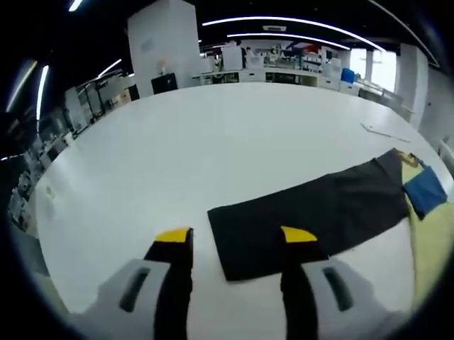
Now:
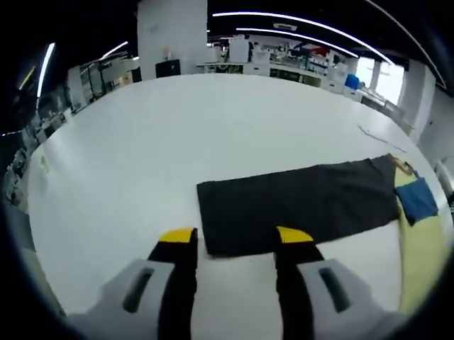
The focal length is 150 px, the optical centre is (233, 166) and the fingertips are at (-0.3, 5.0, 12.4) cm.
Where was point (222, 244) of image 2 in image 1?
[234, 262]
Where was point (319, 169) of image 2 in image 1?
[328, 178]
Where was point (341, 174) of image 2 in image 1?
[349, 182]
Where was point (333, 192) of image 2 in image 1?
[341, 201]
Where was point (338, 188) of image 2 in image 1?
[347, 197]
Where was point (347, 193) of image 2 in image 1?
[355, 200]
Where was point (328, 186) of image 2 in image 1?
[337, 195]
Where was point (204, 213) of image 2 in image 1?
[217, 237]
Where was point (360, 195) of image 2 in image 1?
[368, 200]
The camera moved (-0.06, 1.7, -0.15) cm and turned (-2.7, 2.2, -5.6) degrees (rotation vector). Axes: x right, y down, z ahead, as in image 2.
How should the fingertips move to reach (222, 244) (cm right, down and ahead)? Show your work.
Match in image 1: (234, 262)
Lens distortion: too large to triangulate
Depth ~ 12.4 cm
Right of the camera ~ -1.0 cm
Down from the camera ~ 7.1 cm
From the fingertips = (right, down, depth) - fingertips = (-1.0, 7.1, 12.4) - (-0.3, 5.0, 12.4) = (-0.7, 2.1, 0.0) cm
Is that point where the fingertips would close? no
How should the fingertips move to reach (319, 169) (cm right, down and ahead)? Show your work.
Match in image 1: (328, 178)
Lens distortion: too large to triangulate
Depth ~ 18.9 cm
Right of the camera ~ 12.2 cm
Down from the camera ~ 0.4 cm
From the fingertips = (right, down, depth) - fingertips = (12.2, 0.4, 18.9) - (-0.3, 5.0, 12.4) = (12.5, -4.6, 6.5) cm
Is that point where the fingertips would close? no
